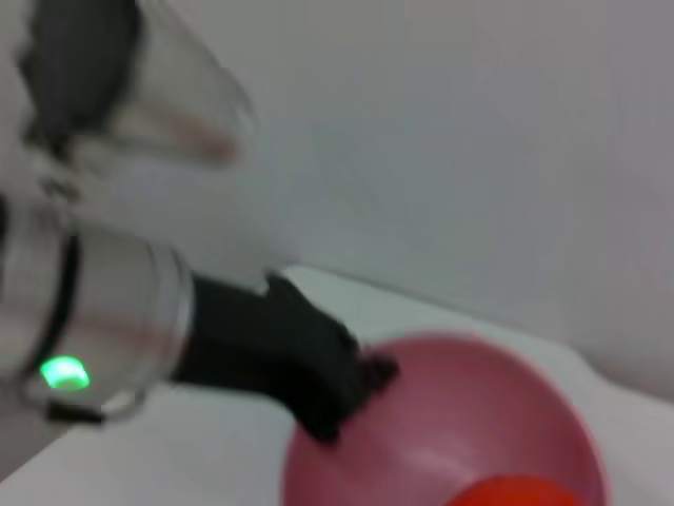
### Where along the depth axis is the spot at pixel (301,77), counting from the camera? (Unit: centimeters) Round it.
58

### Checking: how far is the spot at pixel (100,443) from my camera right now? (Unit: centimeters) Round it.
62

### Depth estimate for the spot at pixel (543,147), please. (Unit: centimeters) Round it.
44

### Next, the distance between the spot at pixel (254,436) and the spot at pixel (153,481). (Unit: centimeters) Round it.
9

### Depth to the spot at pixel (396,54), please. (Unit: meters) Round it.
0.49

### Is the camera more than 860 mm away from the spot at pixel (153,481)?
No.

